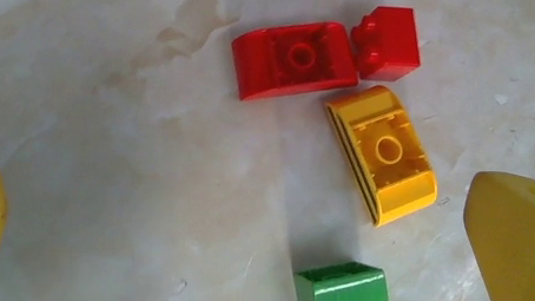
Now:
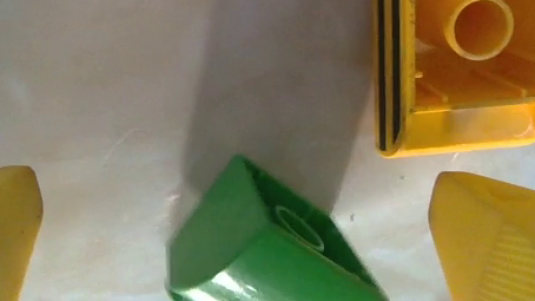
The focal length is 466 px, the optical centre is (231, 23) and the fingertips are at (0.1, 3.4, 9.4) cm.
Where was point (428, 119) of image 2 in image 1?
[385, 194]
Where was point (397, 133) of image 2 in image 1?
[375, 206]
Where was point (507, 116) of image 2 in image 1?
[417, 183]
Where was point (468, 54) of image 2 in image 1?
[389, 162]
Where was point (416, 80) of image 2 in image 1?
[373, 177]
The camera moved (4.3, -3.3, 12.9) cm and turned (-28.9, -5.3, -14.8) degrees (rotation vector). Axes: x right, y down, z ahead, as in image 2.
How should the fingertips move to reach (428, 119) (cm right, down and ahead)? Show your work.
In image 1: (385, 194)
Lens distortion: small
Without the rotation = (385, 194) rotated by (28.9, 5.3, 14.8) degrees = (404, -7)
Shift in y = -7 - 119 = -126 px
Pixels from centre = -7 - 23 = -30 px
Depth = (focal length × move down - pixels from centre × move ahead) / shift = (466 × (-3.3) - (-30) × 12.9) / (-126) = (-1537.8 - (-387)) / (-126) = -1150.8 / (-126) = 9.1 cm
Right of the camera = (x - centre x) × depth / focal length = (428 - 231) × 9.1 / 466 = 3.8 cm
Down from the camera = (y - centre y) × depth / focal length = (119 - 23) × 9.1 / 466 = 1.9 cm
Offset = (right, down, depth) - fingertips = (3.8, 1.9, 9.1) - (0.1, 3.4, 9.4) = (3.7, -1.5, -0.3) cm
If I closed now, would that point be between the fingertips? maybe
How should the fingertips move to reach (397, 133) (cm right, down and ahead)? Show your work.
In image 1: (375, 206)
Lens distortion: small
Without the rotation = (375, 206) rotated by (28.9, 5.3, 14.8) degrees = (390, 0)
Shift in y = 0 - 133 = -133 px
Pixels from centre = 0 - 23 = -23 px
Depth = (focal length × move down - pixels from centre × move ahead) / shift = (466 × (-3.3) - (-23) × 12.9) / (-133) = (-1537.8 - (-296.7)) / (-133) = -1241.1 / (-133) = 9.3 cm
Right of the camera = (x - centre x) × depth / focal length = (397 - 231) × 9.3 / 466 = 3.3 cm
Down from the camera = (y - centre y) × depth / focal length = (133 - 23) × 9.3 / 466 = 2.2 cm
Offset = (right, down, depth) - fingertips = (3.3, 2.2, 9.3) - (0.1, 3.4, 9.4) = (3.2, -1.2, -0.1) cm
If I closed now, would that point be between the fingertips? maybe
